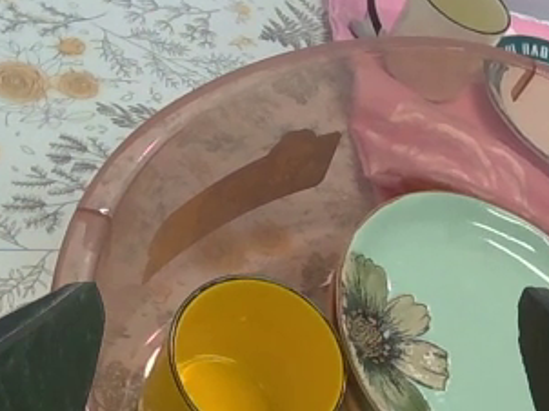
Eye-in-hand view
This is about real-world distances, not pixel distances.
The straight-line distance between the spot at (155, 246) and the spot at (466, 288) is nineteen centimetres.
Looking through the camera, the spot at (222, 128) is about thirty-four centimetres away.
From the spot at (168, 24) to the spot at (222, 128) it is twenty-eight centimetres.
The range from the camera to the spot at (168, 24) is fifty-nine centimetres.
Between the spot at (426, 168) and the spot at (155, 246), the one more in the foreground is the spot at (155, 246).
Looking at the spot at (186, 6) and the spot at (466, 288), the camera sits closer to the spot at (466, 288).
